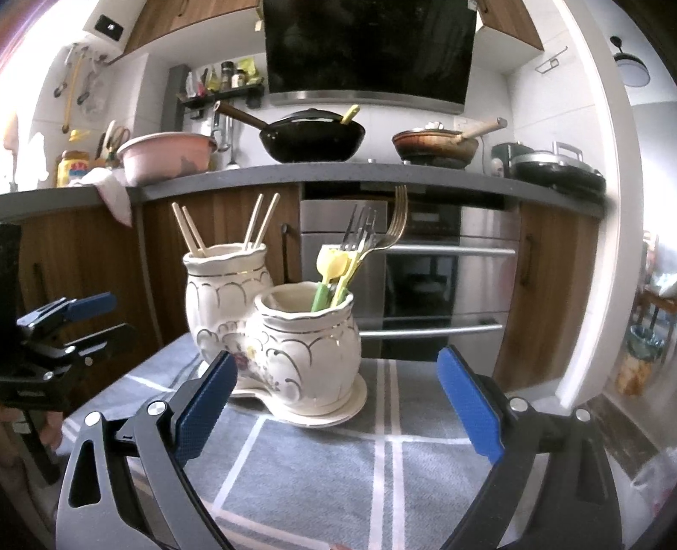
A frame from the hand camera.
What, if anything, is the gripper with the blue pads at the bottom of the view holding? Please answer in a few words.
Nothing; its jaws are open.
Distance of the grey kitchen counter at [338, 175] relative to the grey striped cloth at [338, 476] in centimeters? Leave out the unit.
53.5
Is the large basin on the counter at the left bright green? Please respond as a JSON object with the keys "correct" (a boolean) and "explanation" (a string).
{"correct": false, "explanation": "The large basin on the counter at the left is pink, not bright green."}
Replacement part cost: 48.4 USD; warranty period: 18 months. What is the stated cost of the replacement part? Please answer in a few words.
48.4 USD
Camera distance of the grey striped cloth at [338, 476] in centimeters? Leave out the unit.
15.8
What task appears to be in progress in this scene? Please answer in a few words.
Apparently sorting utensils into holders.
